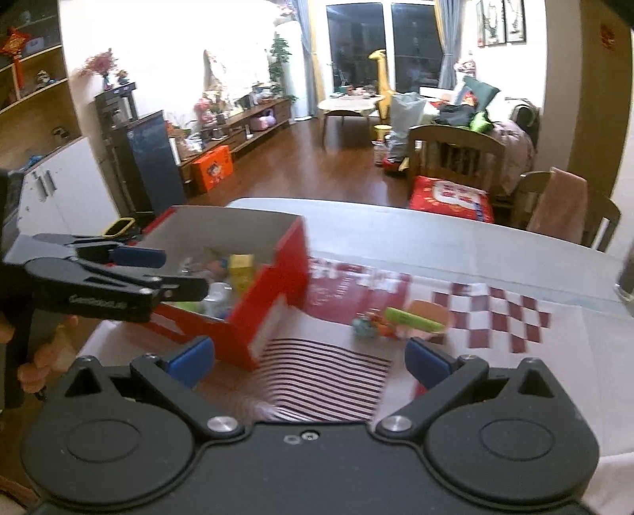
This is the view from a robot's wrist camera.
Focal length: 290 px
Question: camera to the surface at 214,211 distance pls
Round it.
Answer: 19 inches

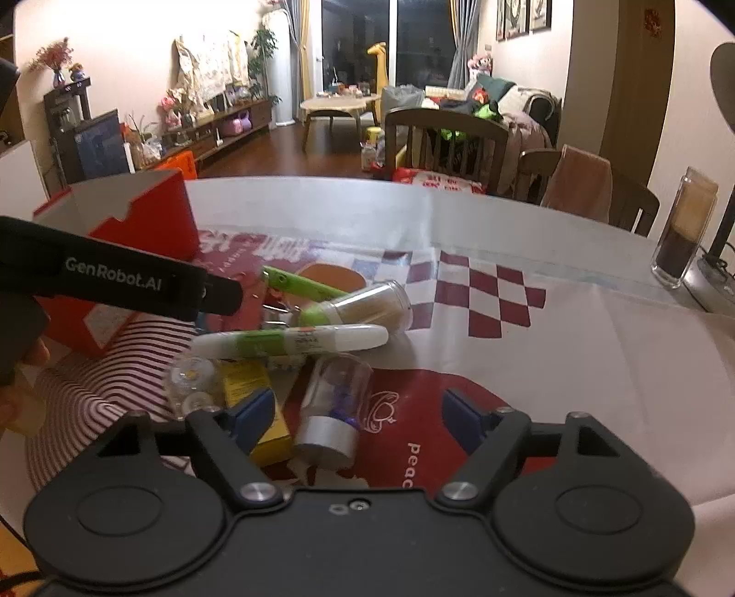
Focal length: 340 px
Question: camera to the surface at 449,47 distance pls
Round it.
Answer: 134 inches

